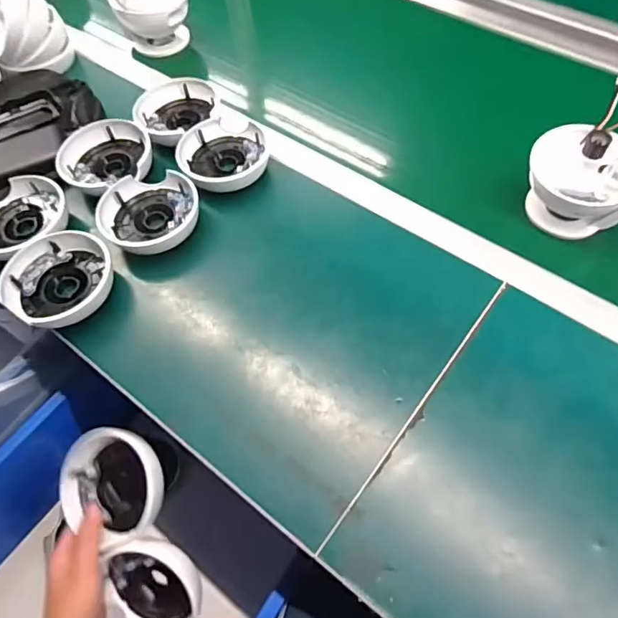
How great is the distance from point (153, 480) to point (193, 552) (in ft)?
1.07

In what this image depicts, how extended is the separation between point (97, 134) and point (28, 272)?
0.22 meters

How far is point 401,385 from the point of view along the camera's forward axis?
506mm

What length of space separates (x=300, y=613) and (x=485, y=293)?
1.322 ft

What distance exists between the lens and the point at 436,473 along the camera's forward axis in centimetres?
46.6

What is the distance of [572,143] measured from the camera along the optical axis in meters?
0.54

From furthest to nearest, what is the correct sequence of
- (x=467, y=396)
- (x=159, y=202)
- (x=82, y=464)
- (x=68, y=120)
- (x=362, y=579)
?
(x=68, y=120) → (x=159, y=202) → (x=82, y=464) → (x=467, y=396) → (x=362, y=579)

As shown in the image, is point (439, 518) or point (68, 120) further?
point (68, 120)

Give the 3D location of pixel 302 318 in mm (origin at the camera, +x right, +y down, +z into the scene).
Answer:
(-6, 11, 557)

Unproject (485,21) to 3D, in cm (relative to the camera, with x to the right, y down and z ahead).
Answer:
(29.8, -48.4, 81.4)

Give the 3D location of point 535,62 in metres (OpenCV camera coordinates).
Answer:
(0.361, -0.393, 0.769)

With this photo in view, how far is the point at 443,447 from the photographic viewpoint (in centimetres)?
47.6

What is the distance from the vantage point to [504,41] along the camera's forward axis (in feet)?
2.59

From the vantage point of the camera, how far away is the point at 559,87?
75.3 cm

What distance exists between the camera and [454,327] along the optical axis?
53.1 centimetres

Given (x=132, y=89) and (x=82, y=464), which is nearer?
(x=82, y=464)

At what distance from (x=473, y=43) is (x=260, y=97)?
70.7 centimetres

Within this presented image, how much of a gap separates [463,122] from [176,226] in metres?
0.58

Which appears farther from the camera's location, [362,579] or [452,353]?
[452,353]

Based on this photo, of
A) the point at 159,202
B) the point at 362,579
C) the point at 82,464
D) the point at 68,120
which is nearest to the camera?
the point at 362,579

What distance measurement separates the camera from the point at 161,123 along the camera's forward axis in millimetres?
699

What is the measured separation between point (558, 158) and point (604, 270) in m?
0.52

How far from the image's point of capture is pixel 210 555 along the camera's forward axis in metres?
0.78
